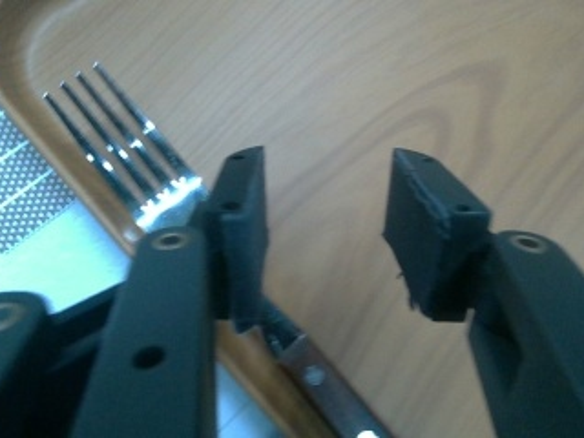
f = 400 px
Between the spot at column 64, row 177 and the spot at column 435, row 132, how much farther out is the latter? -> Close to 3.0 cm.
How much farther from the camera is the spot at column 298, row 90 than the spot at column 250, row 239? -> 6.1 cm.
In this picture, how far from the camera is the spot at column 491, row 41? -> Depth: 16.1 cm.
